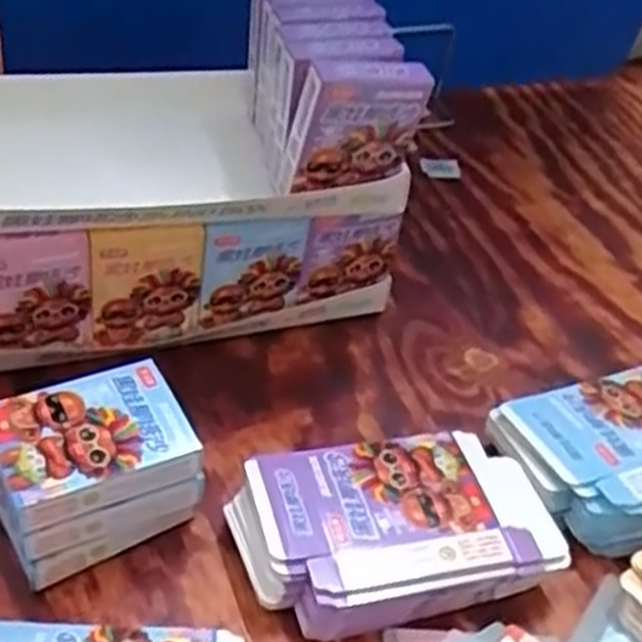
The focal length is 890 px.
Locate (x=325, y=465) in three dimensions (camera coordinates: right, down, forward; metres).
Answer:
(0.002, 0.076, 0.480)

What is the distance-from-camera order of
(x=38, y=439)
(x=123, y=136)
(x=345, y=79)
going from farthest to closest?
1. (x=123, y=136)
2. (x=345, y=79)
3. (x=38, y=439)

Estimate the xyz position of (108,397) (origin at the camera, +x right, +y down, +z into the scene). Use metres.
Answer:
(-0.107, 0.038, 0.444)

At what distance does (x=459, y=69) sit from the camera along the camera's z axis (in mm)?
834

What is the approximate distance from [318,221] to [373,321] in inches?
4.05

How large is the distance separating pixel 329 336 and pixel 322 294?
0.105 feet

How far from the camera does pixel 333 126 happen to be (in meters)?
0.478

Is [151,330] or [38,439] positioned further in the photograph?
[151,330]

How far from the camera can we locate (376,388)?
56.9 cm

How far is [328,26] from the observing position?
0.508 meters

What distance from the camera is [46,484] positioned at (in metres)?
0.402

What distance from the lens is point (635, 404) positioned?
1.780 feet

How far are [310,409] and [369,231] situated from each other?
117 millimetres

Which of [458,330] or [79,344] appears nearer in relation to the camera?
[79,344]

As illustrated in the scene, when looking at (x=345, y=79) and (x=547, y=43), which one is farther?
(x=547, y=43)

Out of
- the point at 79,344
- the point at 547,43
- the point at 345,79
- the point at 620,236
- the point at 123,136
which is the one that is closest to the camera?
the point at 345,79

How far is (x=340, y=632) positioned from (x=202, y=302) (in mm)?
213

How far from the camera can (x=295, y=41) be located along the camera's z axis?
1.621ft

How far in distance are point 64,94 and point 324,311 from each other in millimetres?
224

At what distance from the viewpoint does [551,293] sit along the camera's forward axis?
660mm

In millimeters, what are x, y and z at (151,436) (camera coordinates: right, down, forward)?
(-83, 56, 431)

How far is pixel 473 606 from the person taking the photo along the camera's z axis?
0.468 meters

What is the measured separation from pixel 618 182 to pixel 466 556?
1.474 ft
